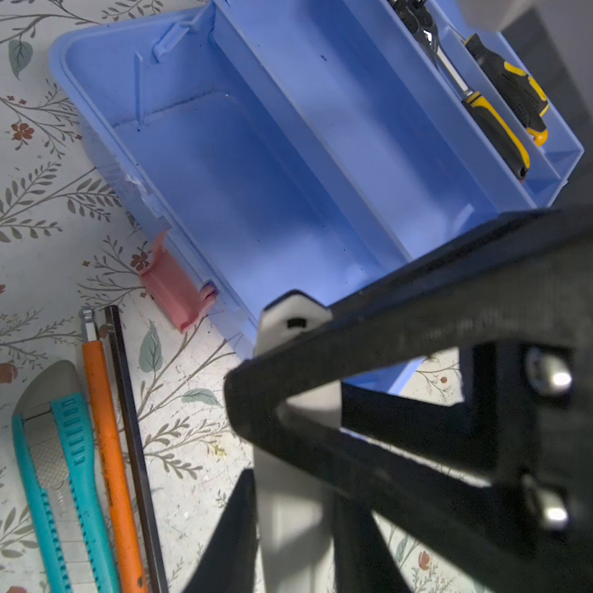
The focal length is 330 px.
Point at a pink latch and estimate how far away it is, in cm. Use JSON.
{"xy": [186, 303], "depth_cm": 22.1}
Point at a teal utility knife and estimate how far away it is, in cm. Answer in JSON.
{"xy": [54, 447], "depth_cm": 17.8}
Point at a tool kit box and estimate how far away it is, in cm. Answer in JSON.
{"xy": [222, 95], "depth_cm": 29.8}
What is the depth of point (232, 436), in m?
0.229
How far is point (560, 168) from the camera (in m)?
0.273
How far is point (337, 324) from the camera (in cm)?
6.8
